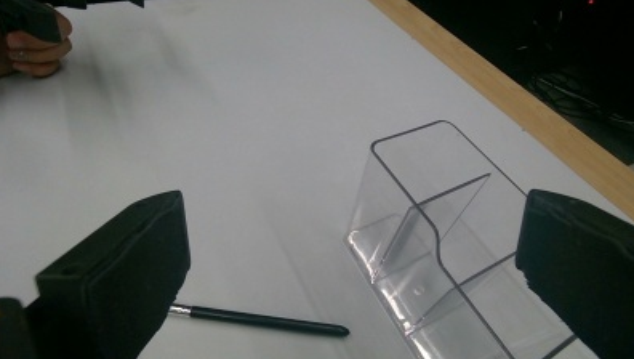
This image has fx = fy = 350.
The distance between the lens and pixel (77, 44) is 0.39 metres.
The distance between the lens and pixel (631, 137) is 1.43 metres.
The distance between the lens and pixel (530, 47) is 1.48 metres.
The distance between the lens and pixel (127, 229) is 0.07 metres.
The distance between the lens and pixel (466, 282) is 0.17 metres.
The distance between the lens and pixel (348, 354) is 0.22 metres.
